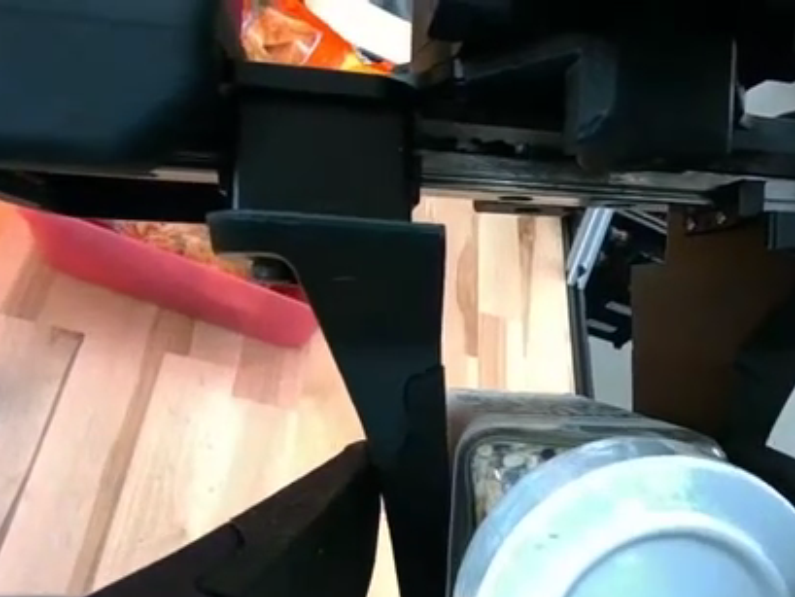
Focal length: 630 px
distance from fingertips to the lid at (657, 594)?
roughly 0.042 metres
